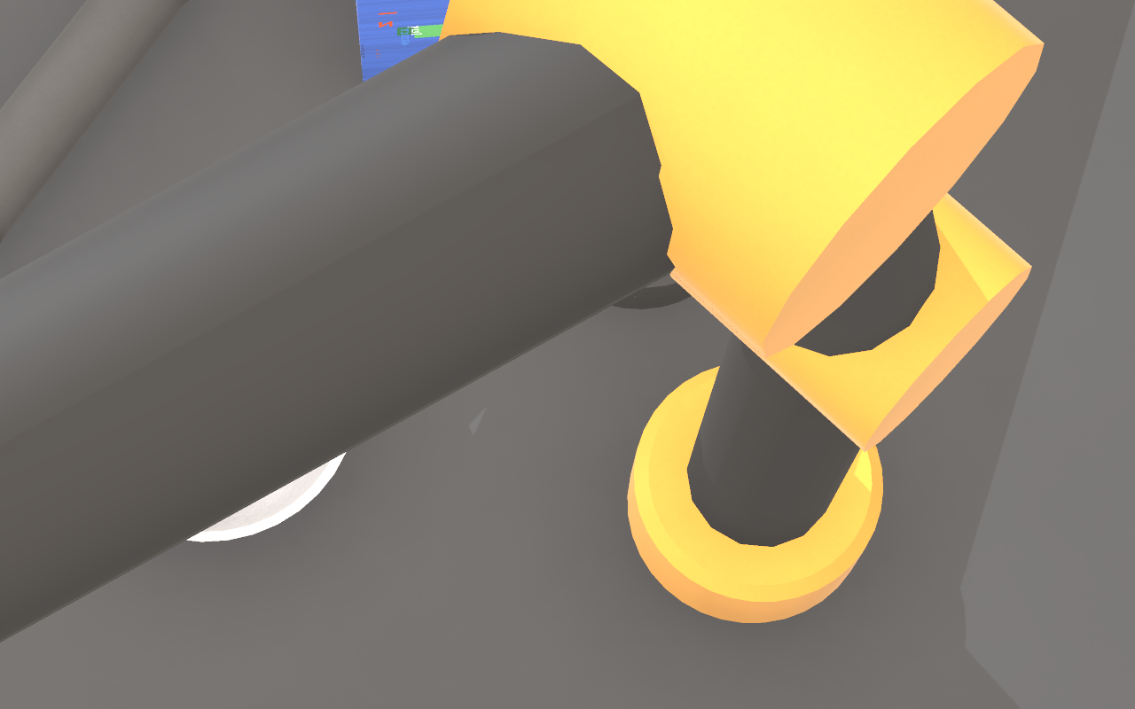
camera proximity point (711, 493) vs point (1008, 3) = point (711, 493)
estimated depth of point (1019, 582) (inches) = 29.1
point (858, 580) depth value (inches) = 29.0
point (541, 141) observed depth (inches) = 12.2
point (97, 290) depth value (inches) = 12.3
